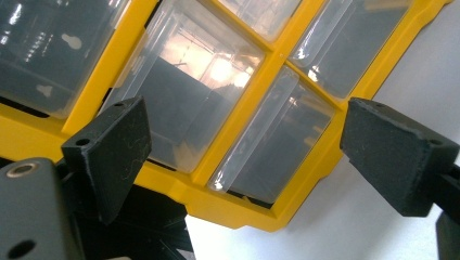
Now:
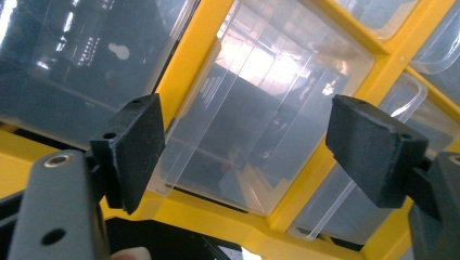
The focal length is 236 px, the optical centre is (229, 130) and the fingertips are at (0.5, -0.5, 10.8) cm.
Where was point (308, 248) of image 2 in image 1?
[225, 200]
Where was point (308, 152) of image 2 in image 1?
[222, 124]
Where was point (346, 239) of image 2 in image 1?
[260, 199]
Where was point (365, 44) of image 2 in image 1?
[257, 44]
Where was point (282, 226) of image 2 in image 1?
[202, 181]
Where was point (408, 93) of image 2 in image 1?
[287, 81]
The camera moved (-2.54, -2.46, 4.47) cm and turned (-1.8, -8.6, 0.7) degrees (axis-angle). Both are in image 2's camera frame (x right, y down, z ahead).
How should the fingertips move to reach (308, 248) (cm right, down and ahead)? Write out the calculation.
Match in image 1: (225, 200)
Lens distortion: small
With the camera's turn undone = (225, 200) rotated by (1.8, 8.6, -0.7) degrees = (261, 192)
Parallax in y = 192 - 248 = -56 px
Pixels from centre = 192 - 130 = 62 px
Depth = (focal length × move down - pixels from centre × move ahead) / parallax = (236 × (-2.46) - 62 × 4.47) / (-56) = (-580.56 - 277.14) / (-56) = -857.7 / (-56) = 15.3 cm
Right of the camera ≈ 5.2 cm
Down from the camera ≈ 7.8 cm
From the fingertips = (right, down, depth) - fingertips = (5.2, 7.8, 15.3) - (0.5, -0.5, 10.8) = (4.7, 8.3, 4.5) cm
Is that point where the fingertips would close? no
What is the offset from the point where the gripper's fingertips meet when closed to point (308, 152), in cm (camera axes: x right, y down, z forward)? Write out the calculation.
Match in image 1: (222, 124)
Lens distortion: small
With the camera's turn undone = (222, 124) rotated by (1.8, 8.6, -0.7) degrees = (257, 116)
Parallax in x = 257 - 308 = -51 px
Pixels from centre = 257 - 229 = 28 px
Depth = (focal length × move right - pixels from centre × move ahead) / parallax = (236 × (-2.54) - 28 × 4.47) / (-51) = (-599.44 - 125.16) / (-51) = -724.6 / (-51) = 14.2 cm
Right of the camera = (x - centre x) × depth / focal length = (308 - 229) × 14.2 / 236 = 4.8 cm
Down from the camera = (y - centre y) × depth / focal length = (152 - 130) × 14.2 / 236 = 1.3 cm
From the fingertips = (right, down, depth) - fingertips = (4.8, 1.3, 14.2) - (0.5, -0.5, 10.8) = (4.3, 1.8, 3.4) cm
Is that point where the fingertips would close? no
